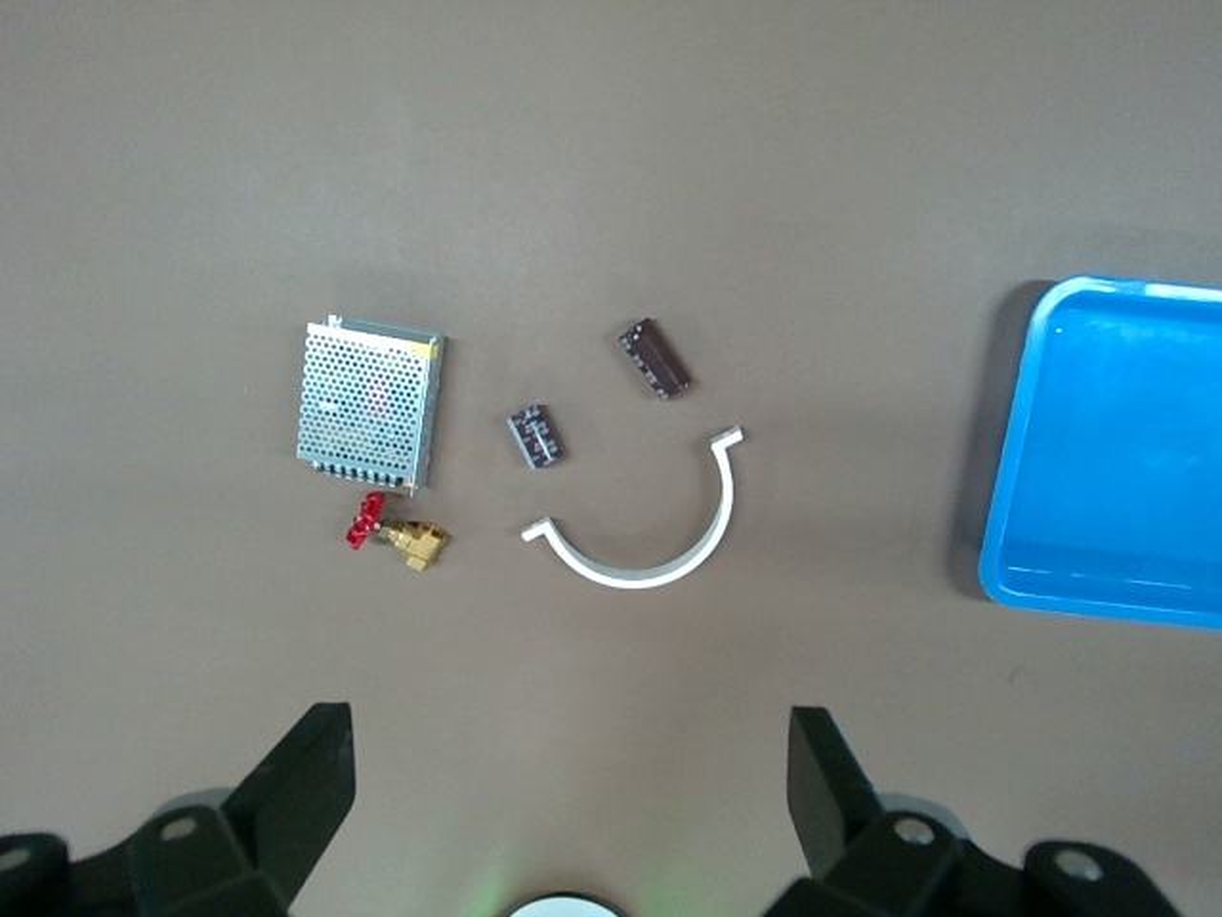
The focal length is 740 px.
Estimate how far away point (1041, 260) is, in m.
0.571
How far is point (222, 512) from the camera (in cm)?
64.7
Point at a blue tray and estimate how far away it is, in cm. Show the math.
Pixel: (1104, 516)
Opposite edges: (1098, 616), (1132, 282)
Apparent size = sqrt((1132 - 1098)^2 + (616 - 282)^2) = 336 px
True size: about 26.3 cm
Distance from the camera = focal length * true size / apparent size = 740 * 26.3 / 336 = 57.9 cm
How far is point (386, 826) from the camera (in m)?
0.705
